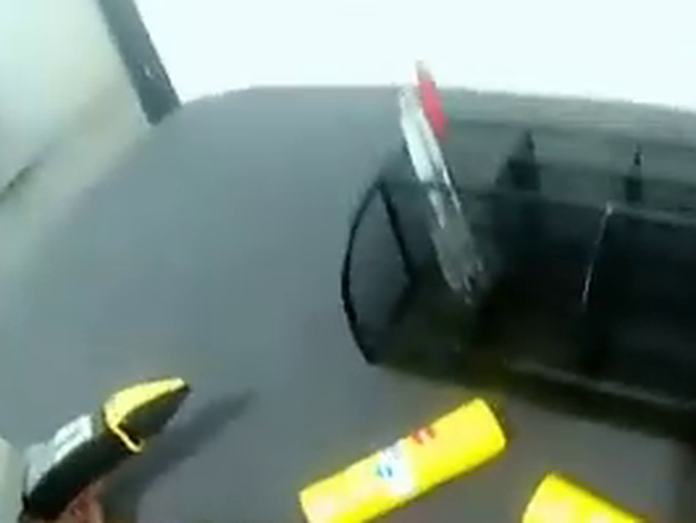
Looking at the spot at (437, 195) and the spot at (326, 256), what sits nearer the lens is the spot at (437, 195).
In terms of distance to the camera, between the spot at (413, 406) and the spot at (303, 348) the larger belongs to the spot at (303, 348).
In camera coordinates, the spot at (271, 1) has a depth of 70.4cm.
